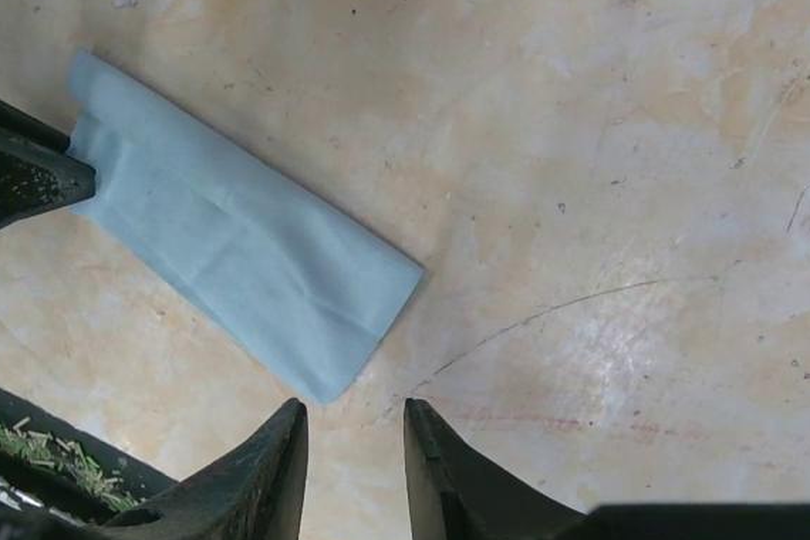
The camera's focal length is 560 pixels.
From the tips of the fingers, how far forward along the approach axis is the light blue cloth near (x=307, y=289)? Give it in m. 0.059 m
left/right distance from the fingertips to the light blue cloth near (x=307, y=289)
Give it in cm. left by 1.9 cm
